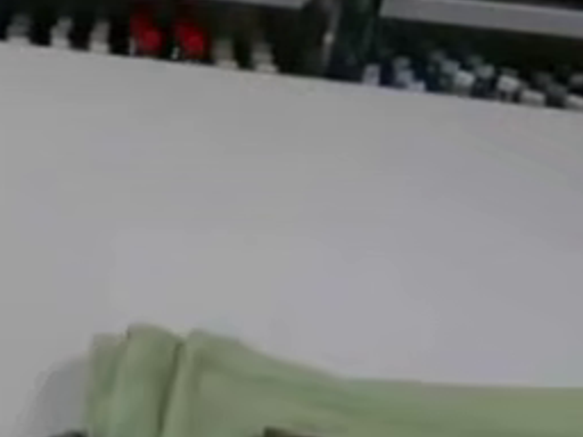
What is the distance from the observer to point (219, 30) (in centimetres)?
149.3

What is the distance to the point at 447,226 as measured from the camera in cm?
44.3

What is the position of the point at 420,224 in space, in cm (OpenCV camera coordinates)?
(6.8, 0.4, 43.8)

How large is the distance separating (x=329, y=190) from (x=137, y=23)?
977 mm

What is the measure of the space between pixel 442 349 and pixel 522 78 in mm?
1359

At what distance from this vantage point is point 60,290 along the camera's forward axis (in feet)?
1.014

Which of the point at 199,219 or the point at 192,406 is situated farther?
the point at 199,219

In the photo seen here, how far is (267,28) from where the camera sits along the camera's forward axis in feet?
4.978

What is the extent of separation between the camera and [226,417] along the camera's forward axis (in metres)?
0.255

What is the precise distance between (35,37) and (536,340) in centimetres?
116.5

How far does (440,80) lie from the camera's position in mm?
1465

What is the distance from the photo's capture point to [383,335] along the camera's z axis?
1.110 ft

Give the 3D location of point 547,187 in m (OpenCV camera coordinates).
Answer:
(0.156, -0.018, 0.518)

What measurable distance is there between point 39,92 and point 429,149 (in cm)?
26.2

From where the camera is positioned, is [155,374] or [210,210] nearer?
[155,374]

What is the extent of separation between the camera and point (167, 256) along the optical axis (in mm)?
352

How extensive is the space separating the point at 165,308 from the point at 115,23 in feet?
3.899

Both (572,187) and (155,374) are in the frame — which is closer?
(155,374)

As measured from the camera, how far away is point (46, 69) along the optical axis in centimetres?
52.2

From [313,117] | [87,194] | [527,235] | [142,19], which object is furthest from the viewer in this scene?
[142,19]

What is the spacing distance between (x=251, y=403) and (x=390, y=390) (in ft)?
0.191

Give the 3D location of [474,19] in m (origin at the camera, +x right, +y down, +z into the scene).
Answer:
(0.292, -0.328, 1.365)

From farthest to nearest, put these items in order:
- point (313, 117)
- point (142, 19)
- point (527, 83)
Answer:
point (527, 83), point (142, 19), point (313, 117)
